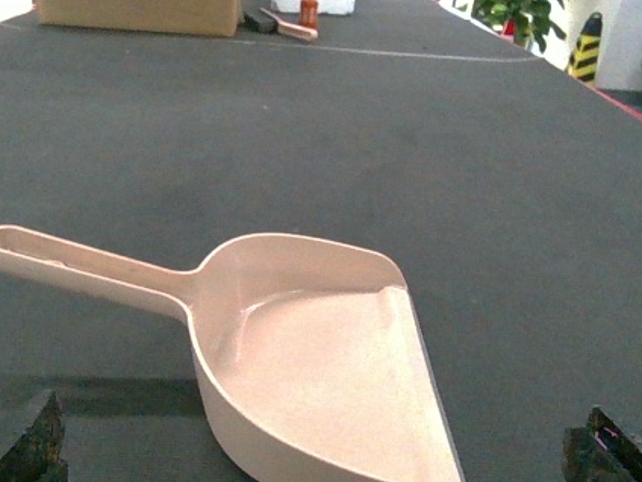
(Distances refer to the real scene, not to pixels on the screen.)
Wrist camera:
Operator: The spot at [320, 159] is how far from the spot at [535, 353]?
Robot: Around 0.424 m.
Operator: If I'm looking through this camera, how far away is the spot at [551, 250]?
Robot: It's roughly 0.602 m from the lens.
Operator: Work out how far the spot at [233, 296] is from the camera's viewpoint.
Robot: 0.443 m, roughly.
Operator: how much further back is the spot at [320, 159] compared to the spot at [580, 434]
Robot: Around 0.696 m, I think.
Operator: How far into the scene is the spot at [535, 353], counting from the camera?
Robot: The spot at [535, 353] sits about 0.450 m away.
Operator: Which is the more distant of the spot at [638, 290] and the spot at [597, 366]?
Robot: Looks like the spot at [638, 290].
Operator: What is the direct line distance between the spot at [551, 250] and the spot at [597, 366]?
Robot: Around 0.180 m, point to point.
